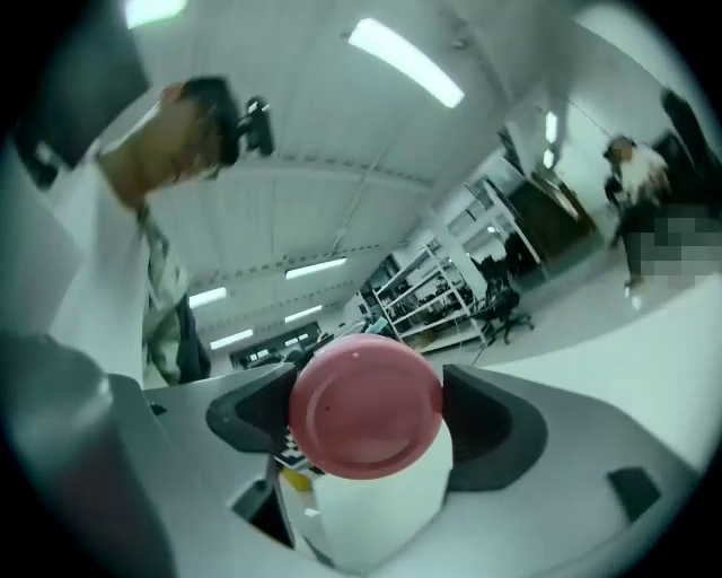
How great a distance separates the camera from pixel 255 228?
204.2 cm

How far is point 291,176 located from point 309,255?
6.007 ft

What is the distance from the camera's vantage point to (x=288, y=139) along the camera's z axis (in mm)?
1257

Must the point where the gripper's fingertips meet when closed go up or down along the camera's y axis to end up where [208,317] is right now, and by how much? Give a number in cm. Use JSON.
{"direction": "down", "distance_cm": 73.0}

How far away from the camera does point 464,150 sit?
2089 millimetres

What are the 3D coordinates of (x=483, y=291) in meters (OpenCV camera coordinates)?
(1.938, 0.115, 2.463)

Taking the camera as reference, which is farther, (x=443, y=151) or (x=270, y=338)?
(x=270, y=338)

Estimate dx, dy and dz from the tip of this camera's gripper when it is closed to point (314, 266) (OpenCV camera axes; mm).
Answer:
(-891, -369, 2826)

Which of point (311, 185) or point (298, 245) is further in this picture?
point (298, 245)

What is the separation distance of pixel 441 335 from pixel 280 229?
357.3 cm

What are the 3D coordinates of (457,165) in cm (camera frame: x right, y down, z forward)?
(150.8, -195.0, 224.4)

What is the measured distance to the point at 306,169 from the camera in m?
1.486

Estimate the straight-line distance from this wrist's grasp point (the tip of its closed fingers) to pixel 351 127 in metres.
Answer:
2.126

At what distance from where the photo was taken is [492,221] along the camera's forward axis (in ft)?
18.270

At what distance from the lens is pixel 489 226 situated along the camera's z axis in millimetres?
5837

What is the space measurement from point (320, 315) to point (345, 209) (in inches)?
145.72

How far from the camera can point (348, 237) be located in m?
3.223

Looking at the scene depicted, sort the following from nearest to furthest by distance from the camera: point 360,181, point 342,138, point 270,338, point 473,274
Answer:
point 342,138
point 360,181
point 473,274
point 270,338

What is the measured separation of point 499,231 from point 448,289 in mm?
5148

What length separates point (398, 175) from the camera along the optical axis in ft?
7.493

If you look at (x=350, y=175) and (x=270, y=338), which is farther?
(x=270, y=338)

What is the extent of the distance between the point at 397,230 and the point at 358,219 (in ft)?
3.894

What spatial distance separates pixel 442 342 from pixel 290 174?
3510 millimetres

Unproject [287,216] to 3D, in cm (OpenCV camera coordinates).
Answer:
(-107.1, -94.5, 213.4)

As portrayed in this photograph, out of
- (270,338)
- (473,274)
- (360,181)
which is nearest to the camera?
(360,181)

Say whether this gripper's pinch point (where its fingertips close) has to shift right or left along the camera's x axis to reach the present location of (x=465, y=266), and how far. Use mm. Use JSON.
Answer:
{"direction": "right", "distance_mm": 1692}

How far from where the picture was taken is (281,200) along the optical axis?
1869 mm
